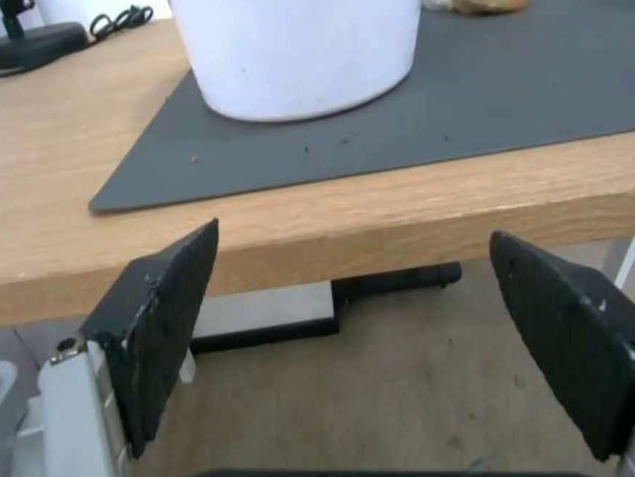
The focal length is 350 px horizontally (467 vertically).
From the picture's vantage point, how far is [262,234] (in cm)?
19.4

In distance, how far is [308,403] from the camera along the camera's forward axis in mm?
1000

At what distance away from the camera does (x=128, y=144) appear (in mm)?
294

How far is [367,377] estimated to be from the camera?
3.351 feet

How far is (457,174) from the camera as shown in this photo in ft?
0.676

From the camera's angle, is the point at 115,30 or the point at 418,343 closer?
the point at 115,30

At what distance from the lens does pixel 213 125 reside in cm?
28.9

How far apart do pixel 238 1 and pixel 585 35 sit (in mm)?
331

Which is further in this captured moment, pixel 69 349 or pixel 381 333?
pixel 381 333

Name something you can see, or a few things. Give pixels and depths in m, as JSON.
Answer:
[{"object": "bowl", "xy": [297, 46], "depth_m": 0.235}]

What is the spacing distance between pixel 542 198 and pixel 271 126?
184mm

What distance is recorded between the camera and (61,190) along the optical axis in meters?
0.256

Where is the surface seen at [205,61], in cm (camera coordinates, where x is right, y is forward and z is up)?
(-8.3, 26.3, 9.8)

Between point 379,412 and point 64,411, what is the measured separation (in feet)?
3.168

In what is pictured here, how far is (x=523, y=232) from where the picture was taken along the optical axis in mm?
189

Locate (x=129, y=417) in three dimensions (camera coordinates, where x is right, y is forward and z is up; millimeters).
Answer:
(-42, 78, -30)

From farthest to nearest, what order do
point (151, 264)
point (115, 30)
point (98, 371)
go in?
point (115, 30)
point (151, 264)
point (98, 371)

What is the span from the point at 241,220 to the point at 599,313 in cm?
16.6
